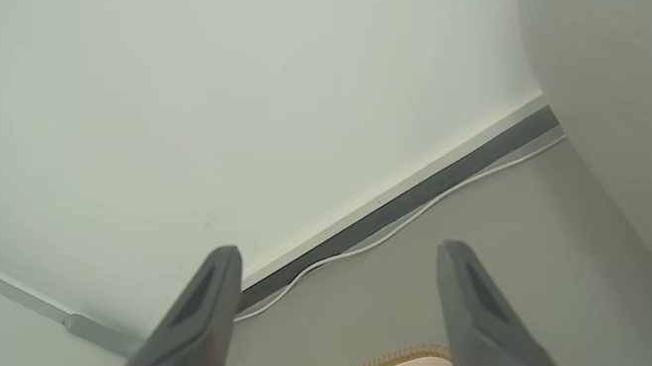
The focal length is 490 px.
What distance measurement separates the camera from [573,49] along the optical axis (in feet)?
1.229

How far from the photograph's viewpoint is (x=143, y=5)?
643mm

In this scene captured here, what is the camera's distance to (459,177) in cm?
83.5

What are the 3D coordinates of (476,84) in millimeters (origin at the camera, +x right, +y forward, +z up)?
(226, 743, 148)

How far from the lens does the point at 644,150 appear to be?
0.973 ft

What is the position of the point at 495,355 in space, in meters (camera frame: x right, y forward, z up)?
(0.028, 0.079, -0.029)

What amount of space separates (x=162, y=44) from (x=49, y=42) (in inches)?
5.83

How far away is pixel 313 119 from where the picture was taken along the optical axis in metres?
0.764

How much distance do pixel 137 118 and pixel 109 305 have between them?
1.559 ft

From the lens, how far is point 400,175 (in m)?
0.842

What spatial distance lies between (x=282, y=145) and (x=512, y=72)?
36.8 cm

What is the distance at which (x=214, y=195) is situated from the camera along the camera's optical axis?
848 mm

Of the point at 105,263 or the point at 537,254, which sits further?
the point at 105,263

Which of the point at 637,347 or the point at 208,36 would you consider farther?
the point at 208,36

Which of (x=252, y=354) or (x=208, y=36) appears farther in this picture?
(x=252, y=354)

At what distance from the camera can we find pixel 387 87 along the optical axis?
0.736 m

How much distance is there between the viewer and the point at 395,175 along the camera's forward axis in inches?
33.15

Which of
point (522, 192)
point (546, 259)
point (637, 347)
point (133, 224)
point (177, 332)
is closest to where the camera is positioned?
point (177, 332)

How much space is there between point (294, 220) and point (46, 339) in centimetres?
53.8

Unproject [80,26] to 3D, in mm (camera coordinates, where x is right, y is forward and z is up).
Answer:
(-323, 655, 206)

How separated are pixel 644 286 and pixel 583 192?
0.172 meters

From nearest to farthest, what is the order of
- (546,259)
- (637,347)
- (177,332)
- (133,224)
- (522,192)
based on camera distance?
1. (177,332)
2. (637,347)
3. (546,259)
4. (522,192)
5. (133,224)

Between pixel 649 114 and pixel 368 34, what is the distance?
45.0 cm
